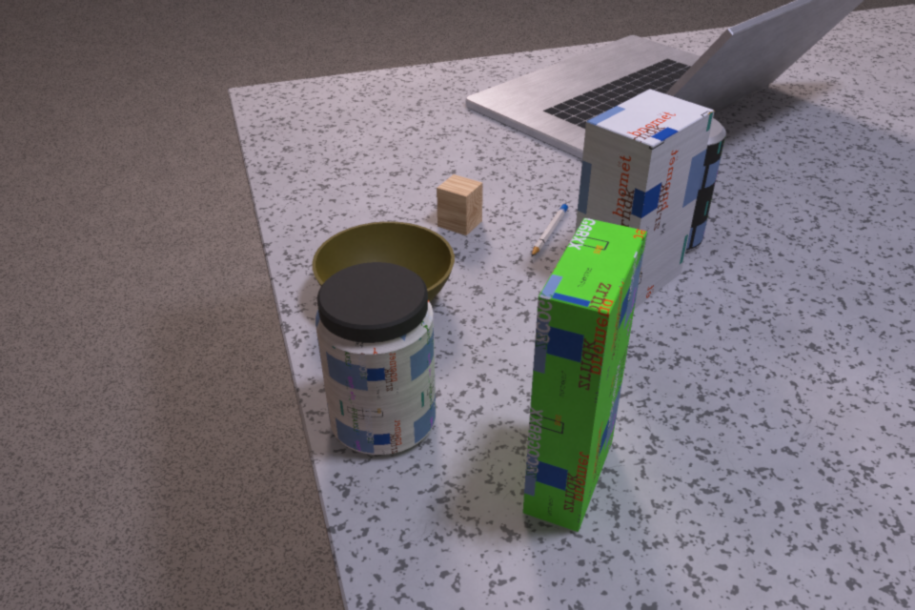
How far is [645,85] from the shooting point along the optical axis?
1.080 m

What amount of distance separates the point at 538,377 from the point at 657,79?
2.502 feet

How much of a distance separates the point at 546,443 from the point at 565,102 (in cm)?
65.4

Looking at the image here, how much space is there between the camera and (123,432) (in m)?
1.536

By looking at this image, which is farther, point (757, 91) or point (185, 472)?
point (185, 472)

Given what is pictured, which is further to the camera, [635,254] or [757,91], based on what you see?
[757,91]

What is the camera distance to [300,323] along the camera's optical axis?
701mm

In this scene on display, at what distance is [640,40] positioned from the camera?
1218mm

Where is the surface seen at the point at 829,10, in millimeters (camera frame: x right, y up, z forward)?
(417, 330, 896)

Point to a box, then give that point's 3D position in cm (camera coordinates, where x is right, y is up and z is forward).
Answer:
(646, 176), at (14.7, 10.0, 62.3)

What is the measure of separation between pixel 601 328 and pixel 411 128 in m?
0.647

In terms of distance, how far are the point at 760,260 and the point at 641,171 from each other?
0.220m

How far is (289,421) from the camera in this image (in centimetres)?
155.5

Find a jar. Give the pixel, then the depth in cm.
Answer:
[377,356], 51.6 cm

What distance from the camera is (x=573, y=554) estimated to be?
1.686 ft

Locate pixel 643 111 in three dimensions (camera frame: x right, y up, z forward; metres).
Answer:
(0.153, 0.159, 0.655)

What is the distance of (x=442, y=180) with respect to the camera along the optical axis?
90.2 cm

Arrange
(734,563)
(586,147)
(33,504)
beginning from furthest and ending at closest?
1. (33,504)
2. (586,147)
3. (734,563)

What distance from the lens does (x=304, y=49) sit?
314.9cm
